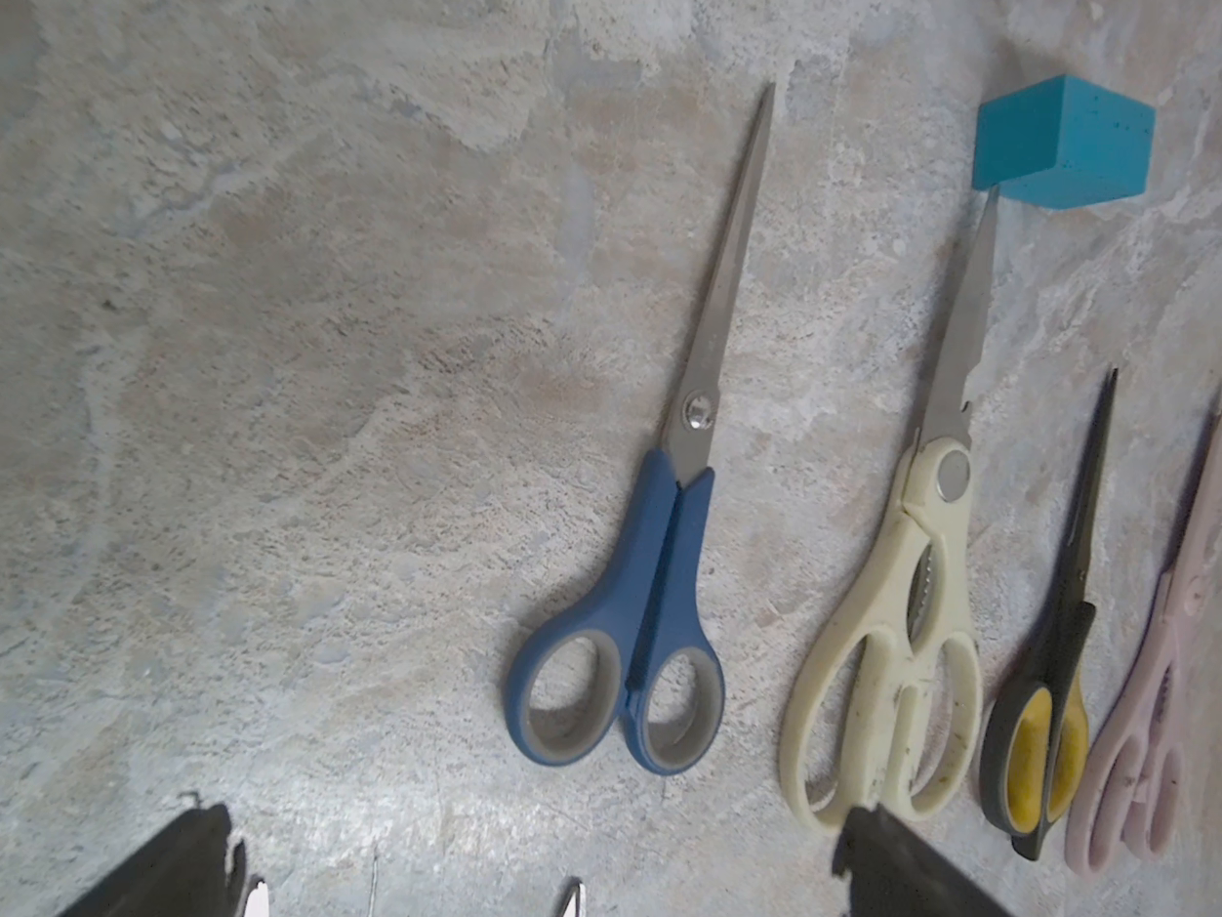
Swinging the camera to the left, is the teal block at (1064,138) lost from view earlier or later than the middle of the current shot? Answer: earlier
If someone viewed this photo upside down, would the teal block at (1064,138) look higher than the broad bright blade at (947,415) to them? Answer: no
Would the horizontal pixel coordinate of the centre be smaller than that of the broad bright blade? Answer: yes
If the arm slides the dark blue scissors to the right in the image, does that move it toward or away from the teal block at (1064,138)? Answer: toward
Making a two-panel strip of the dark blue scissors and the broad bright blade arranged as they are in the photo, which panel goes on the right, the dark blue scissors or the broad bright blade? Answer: the broad bright blade
